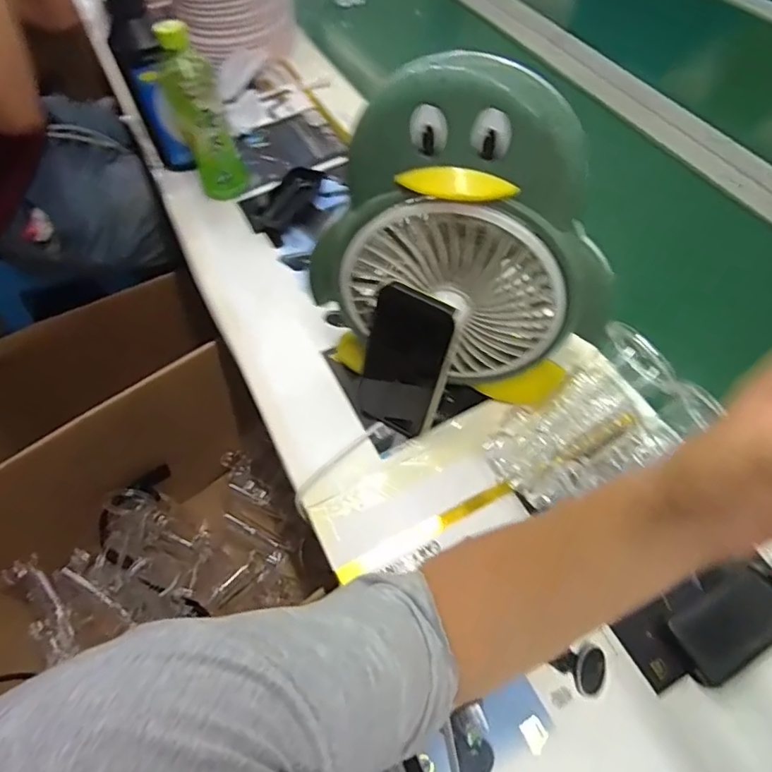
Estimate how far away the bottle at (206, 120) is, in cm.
68.1
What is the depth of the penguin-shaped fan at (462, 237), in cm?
46.0
